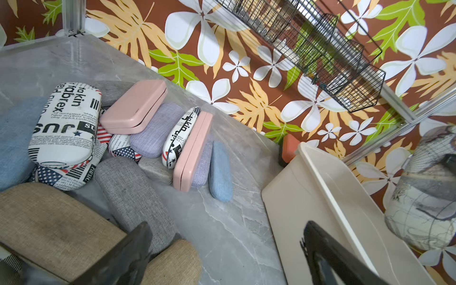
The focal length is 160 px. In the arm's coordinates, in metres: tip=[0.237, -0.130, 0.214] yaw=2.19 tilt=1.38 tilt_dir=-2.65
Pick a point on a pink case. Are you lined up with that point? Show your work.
Pink case: at (127, 117)
Where the gripper would land if lowered vertically: below the image
Error right in the image ≈ -0.117 m
Error up in the image ≈ 0.190 m
Image right, in the arm's axes = (cos(yaw), sin(yaw)) = (cos(2.19), sin(2.19)) = (-0.580, 0.814)
Image up, in the arm's axes = (-sin(yaw), cos(yaw)) = (-0.814, -0.580)
Move = error right × image right + error up × image up = -0.117 × (-0.580, 0.814) + 0.190 × (-0.814, -0.580) = (-0.087, -0.205) m
Goal = tip + move = (0.237, -0.130) + (-0.087, -0.205) = (0.150, -0.335) m
Length of the move = √((-0.087)² + (-0.205)²) = 0.223 m
Lined up (within 0.02 m)? 0.223 ≥ 0.02, so no
